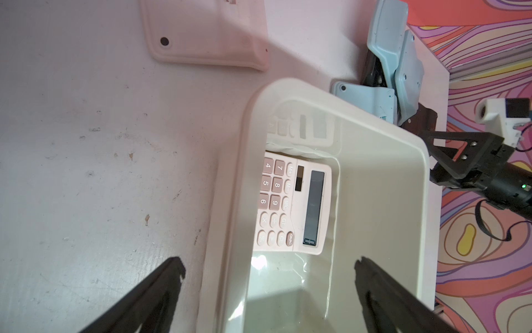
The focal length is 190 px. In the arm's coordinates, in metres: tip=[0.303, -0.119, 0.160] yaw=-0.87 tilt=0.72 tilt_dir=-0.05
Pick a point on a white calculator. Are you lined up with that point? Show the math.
White calculator: pixel (294, 197)
Spot straight below the gripper: (248, 252)
Error right in the picture ≈ 0.104 m
Error up in the picture ≈ 0.014 m
Picture right, in the arm's axes = (cos(yaw), sin(yaw)) = (cos(-0.87), sin(-0.87)) = (0.645, -0.764)
Picture up, in the arm's axes = (-sin(yaw), cos(yaw)) = (0.764, 0.645)
Move = error right × picture right + error up × picture up = 0.104 × (0.645, -0.764) + 0.014 × (0.764, 0.645) = (0.078, -0.070) m
Target = tip + move = (0.303, -0.119) + (0.078, -0.070) = (0.381, -0.189) m
Length of the move = √(0.078² + (-0.070)²) = 0.105 m
Lined up (within 0.02 m)? 0.105 ≥ 0.02, so no
